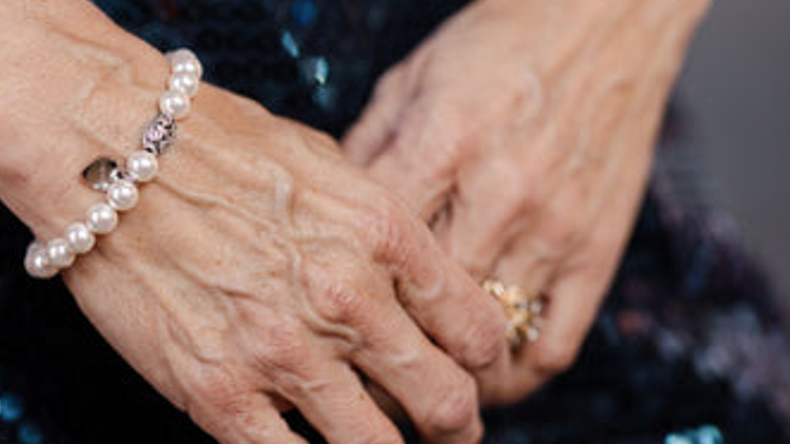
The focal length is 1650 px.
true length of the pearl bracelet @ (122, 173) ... 0.063 m
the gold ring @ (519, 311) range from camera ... 0.463 m
